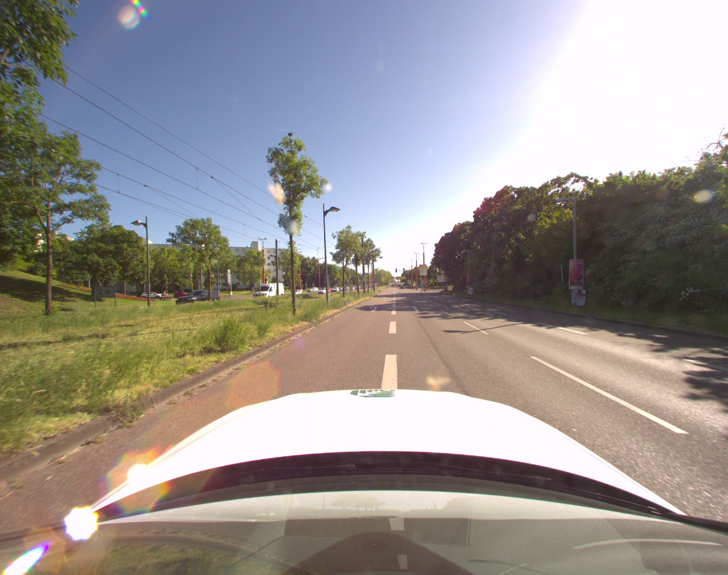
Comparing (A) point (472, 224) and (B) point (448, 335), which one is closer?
(B) point (448, 335)

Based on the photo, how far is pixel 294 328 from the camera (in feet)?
29.5

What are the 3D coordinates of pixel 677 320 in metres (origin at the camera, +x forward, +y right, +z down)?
(9.82, 11.10, 1.22)

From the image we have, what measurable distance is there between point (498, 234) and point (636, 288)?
14.4 metres

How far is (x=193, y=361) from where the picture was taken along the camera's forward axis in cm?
472

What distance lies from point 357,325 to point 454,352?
16.6 feet

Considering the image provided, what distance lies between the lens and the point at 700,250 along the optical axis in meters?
13.1

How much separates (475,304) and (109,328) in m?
22.1

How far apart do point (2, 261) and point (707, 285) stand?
53.1 metres

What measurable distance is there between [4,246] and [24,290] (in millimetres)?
6469

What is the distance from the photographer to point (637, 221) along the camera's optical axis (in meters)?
16.7

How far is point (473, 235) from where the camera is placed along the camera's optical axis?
3013 centimetres

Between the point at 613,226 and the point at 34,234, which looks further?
the point at 34,234

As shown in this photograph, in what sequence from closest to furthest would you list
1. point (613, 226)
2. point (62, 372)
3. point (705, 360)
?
1. point (62, 372)
2. point (705, 360)
3. point (613, 226)

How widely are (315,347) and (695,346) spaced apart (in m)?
9.43

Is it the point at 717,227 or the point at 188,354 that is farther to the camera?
the point at 717,227

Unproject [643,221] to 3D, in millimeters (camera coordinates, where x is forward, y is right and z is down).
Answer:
(16830, 16975, -3949)

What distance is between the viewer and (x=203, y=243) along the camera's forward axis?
2402 cm

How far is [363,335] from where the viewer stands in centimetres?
847

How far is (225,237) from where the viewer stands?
24711mm

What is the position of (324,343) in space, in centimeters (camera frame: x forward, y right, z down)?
(738, -122, 154)

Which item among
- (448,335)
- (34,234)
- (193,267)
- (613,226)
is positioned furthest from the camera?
(193,267)

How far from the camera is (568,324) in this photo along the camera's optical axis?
412 inches
